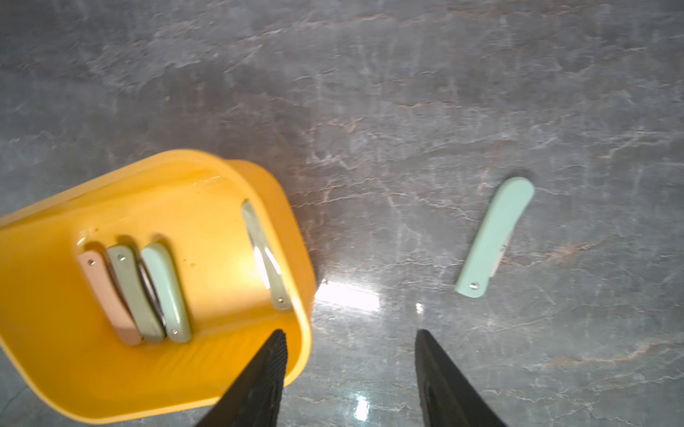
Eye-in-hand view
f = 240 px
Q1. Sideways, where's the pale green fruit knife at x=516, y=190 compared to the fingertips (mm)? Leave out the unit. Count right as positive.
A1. 122

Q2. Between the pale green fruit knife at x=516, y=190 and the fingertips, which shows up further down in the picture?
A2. the fingertips

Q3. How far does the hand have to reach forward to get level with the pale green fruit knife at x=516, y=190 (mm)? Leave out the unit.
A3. 101

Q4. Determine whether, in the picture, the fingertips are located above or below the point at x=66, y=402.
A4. above

